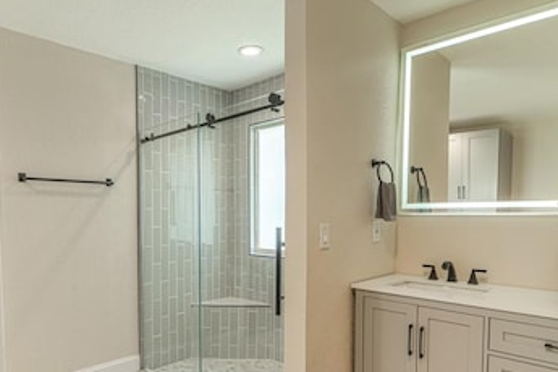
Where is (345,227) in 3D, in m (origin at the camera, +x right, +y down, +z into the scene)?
(0.33, 0.24, 2.22)

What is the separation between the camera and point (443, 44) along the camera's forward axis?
2636 mm

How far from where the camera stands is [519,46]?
2454mm

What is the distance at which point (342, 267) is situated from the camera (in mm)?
2189

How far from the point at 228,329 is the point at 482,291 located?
1791mm

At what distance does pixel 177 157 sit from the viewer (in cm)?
311

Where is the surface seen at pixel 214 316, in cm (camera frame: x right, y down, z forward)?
(-52, 102, 299)

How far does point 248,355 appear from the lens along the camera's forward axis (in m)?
3.17

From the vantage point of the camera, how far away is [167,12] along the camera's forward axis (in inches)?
93.4

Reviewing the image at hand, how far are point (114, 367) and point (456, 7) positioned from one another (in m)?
3.24

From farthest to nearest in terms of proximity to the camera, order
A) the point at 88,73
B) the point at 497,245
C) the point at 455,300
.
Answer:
the point at 88,73 > the point at 497,245 > the point at 455,300

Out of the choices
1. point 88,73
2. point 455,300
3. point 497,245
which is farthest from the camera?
point 88,73

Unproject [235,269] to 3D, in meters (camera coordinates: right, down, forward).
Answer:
(-0.38, 0.69, 3.24)

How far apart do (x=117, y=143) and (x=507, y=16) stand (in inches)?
98.2

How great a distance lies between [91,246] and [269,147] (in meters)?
1.51

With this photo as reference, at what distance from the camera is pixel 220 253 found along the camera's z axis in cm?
314

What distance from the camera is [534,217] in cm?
227

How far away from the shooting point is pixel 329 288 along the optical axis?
2.08 m

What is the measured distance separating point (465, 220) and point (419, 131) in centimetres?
61

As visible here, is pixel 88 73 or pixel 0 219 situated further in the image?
pixel 88 73

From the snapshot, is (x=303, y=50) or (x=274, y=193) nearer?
(x=303, y=50)

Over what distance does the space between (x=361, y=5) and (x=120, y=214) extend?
6.83 feet
